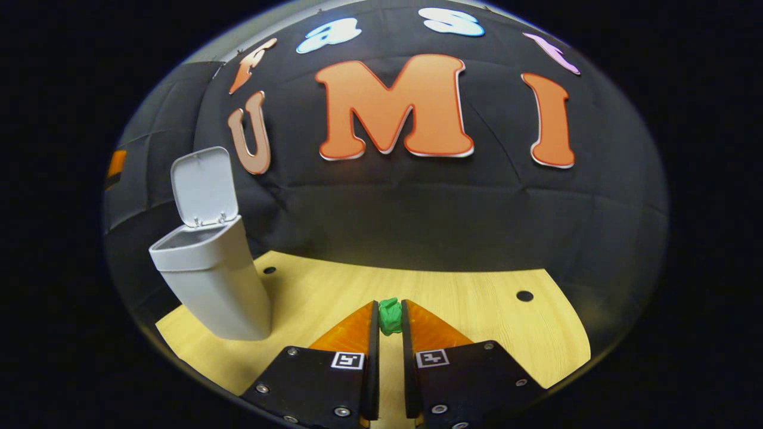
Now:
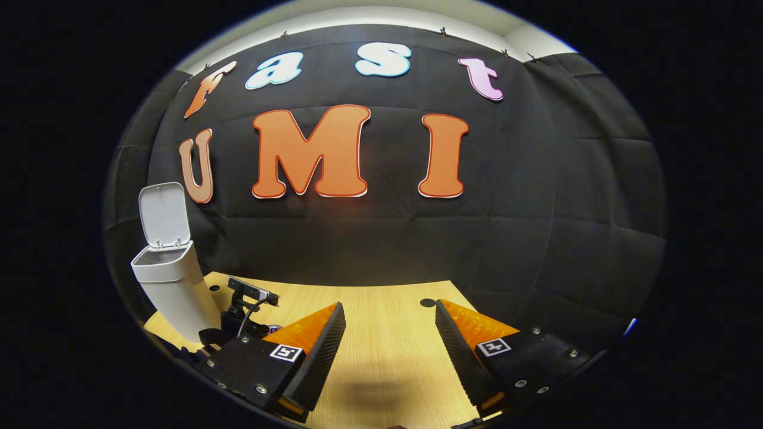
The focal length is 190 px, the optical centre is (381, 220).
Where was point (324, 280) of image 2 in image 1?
[407, 263]
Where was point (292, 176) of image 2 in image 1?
[374, 130]
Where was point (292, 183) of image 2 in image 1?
[374, 140]
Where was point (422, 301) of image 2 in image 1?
[518, 294]
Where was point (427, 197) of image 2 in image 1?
[540, 164]
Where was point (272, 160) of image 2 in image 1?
[345, 114]
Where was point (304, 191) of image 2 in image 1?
[391, 149]
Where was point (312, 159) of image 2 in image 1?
[399, 110]
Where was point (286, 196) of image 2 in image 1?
[366, 157]
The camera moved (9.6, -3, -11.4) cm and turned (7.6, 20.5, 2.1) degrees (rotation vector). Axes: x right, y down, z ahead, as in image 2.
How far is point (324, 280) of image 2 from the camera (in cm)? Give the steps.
Same point in image 1: (407, 263)
Lens distortion: too large to triangulate
Depth by eye ~ 64.2 cm
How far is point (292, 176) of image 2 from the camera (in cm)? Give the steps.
Same point in image 1: (374, 130)
Lens distortion: too large to triangulate
Depth by eye ~ 50.2 cm
